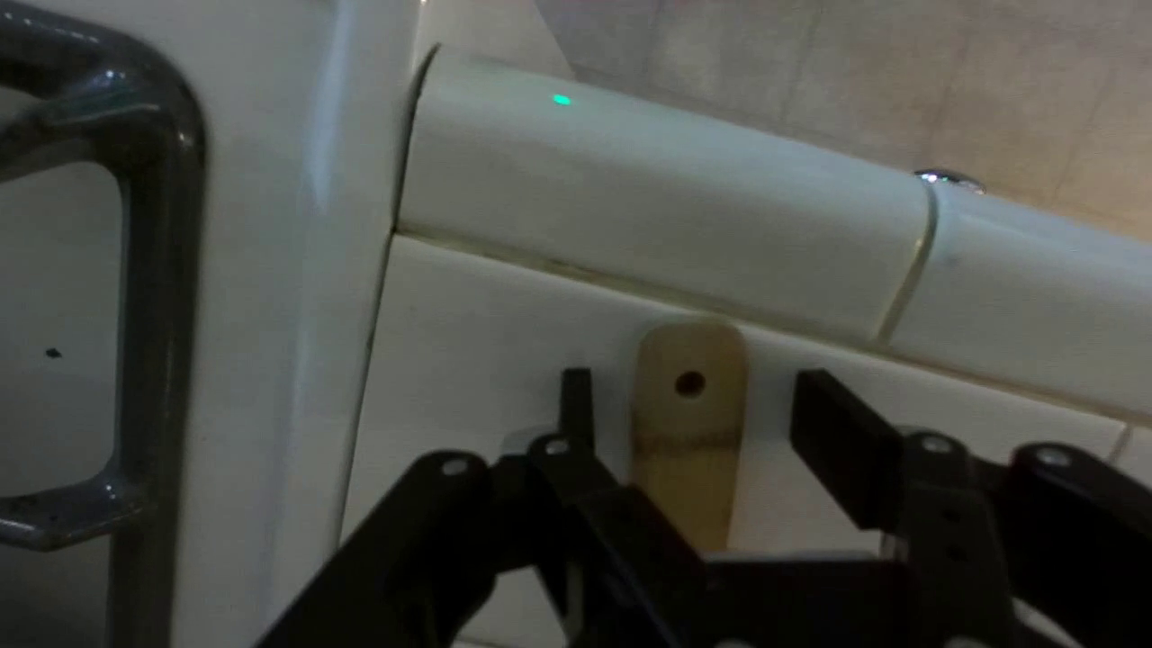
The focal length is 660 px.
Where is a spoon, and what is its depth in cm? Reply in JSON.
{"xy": [688, 490], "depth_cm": 16.9}
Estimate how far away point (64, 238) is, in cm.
19.3
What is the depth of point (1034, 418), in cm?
17.0
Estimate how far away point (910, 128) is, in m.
1.060
